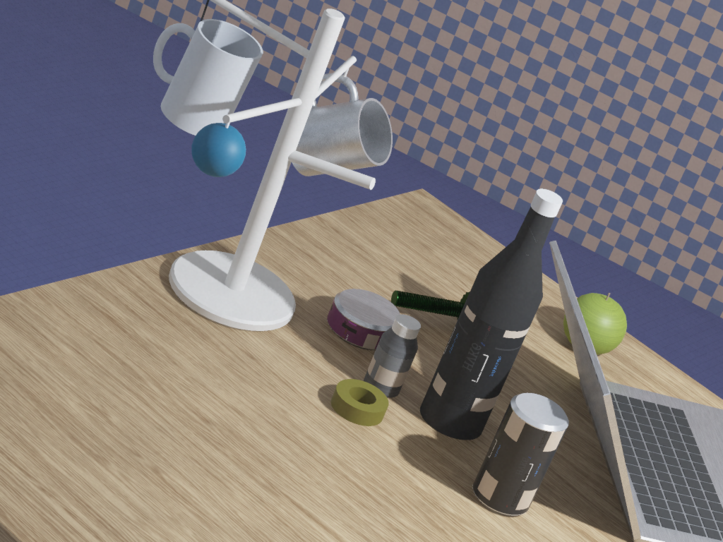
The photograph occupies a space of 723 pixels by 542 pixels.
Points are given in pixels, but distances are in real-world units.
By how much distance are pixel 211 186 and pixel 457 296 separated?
7.243 feet

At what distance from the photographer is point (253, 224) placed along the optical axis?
2.428m

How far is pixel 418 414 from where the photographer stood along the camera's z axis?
239.9 cm

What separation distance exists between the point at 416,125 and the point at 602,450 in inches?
114.16

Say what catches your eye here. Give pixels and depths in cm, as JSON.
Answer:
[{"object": "can", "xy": [361, 317], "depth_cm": 247.1}]

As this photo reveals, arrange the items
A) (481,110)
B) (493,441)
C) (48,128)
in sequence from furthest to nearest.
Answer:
(481,110) → (48,128) → (493,441)

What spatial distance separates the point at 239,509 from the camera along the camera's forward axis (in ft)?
6.968

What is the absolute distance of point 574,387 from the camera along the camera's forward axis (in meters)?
2.578

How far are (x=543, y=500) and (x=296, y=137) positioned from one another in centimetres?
48.6

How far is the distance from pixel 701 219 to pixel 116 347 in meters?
2.998

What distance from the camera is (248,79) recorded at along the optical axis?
2.396 meters

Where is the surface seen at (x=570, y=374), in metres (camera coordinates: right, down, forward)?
(0.257, 0.127, 2.604)

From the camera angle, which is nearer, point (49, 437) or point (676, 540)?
point (49, 437)

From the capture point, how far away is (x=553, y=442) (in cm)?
224.0

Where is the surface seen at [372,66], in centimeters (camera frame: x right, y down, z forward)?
(2.7, -51.0, 529.8)

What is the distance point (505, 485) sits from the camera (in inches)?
88.97

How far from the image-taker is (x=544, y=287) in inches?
109.54

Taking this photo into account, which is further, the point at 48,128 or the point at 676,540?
the point at 48,128
